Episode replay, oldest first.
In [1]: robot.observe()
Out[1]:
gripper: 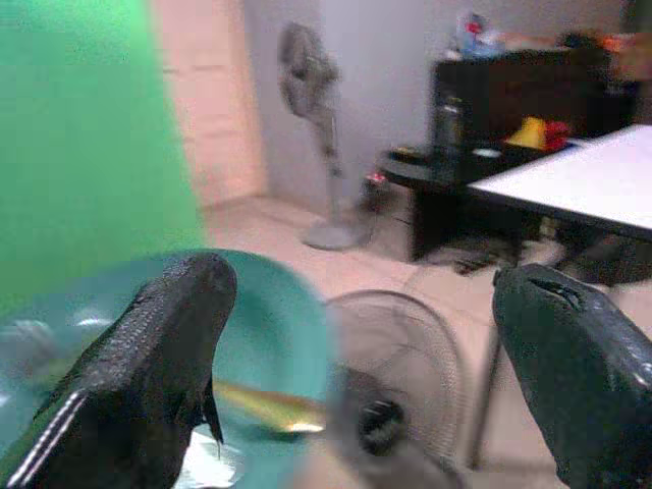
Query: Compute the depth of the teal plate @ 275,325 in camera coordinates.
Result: 21.9 centimeters
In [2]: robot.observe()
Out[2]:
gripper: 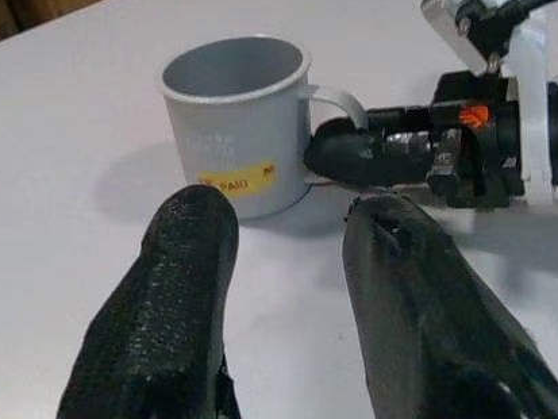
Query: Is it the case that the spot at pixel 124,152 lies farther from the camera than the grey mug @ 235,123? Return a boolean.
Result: true
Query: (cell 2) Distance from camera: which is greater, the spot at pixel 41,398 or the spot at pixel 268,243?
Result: the spot at pixel 268,243
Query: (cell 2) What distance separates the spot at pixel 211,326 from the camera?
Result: 6.6 centimeters
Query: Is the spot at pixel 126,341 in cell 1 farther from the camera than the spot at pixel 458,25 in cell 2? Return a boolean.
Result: false
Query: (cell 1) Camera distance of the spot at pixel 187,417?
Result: 7.3 centimeters
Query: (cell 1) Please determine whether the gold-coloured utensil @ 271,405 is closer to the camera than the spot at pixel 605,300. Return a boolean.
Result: false
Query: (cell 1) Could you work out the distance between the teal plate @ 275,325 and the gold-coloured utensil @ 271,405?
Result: 4.9 centimeters
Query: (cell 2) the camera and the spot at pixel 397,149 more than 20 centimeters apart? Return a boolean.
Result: true
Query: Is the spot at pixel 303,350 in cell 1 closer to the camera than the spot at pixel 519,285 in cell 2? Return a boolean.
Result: true
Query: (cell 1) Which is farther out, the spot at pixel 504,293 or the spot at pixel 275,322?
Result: the spot at pixel 275,322
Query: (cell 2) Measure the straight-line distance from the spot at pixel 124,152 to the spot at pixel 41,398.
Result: 19.1 centimeters
